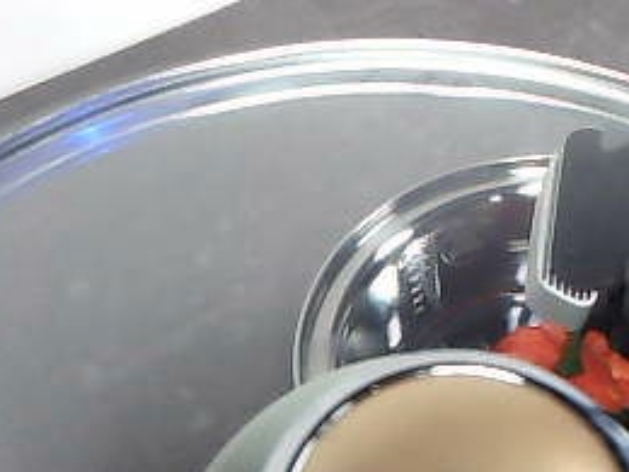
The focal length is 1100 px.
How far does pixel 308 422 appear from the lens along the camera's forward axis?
0.12 m

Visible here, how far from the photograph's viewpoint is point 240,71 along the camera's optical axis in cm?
21.6

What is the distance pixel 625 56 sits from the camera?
81.2 cm

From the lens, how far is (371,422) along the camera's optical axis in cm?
11.5

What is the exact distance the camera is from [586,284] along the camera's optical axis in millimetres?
257

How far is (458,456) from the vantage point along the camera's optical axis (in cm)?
11.2

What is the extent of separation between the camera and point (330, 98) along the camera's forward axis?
22.3cm

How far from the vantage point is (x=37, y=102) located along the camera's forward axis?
85.9 cm

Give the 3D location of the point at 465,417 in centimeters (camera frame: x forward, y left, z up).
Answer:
(11.4, -1.6, -1.9)

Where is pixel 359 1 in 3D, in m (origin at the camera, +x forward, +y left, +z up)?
(0.902, -0.037, 0.190)

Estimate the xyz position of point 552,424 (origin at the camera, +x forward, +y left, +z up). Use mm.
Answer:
(113, -25, -20)

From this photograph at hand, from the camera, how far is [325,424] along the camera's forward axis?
0.12 metres
